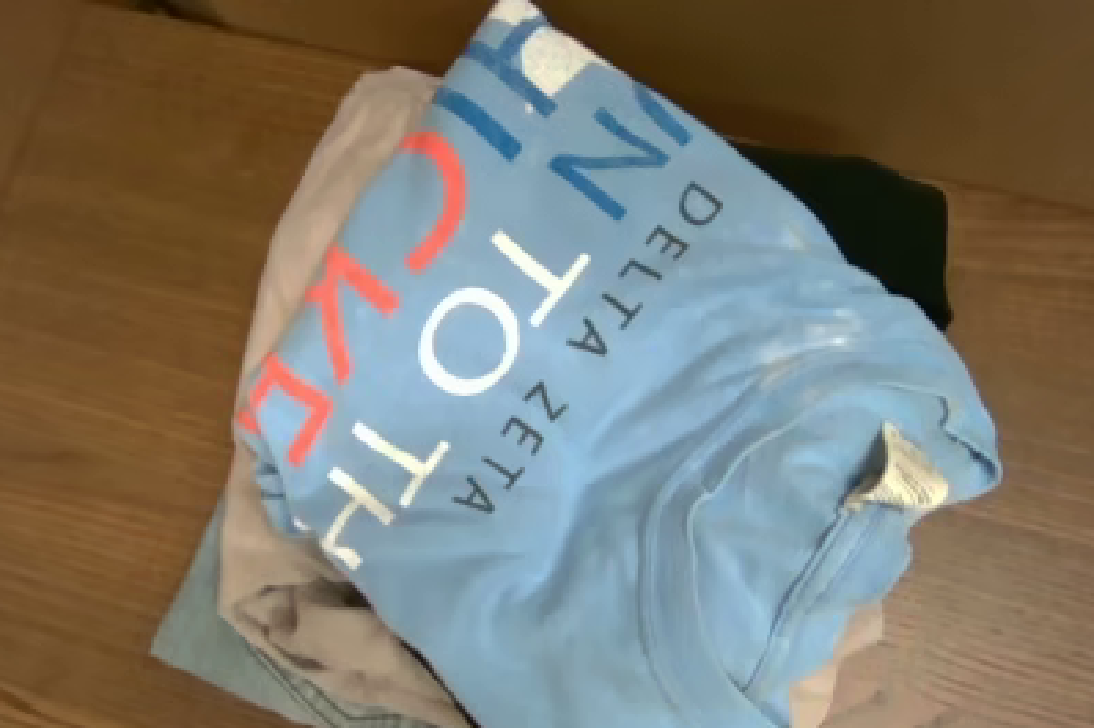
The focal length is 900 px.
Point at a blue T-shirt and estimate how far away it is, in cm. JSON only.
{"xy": [611, 424], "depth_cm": 31.6}
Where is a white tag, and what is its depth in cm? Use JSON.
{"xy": [905, 484], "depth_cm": 28.5}
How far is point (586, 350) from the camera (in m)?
0.315
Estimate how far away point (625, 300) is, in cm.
31.3
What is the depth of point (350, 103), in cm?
41.1
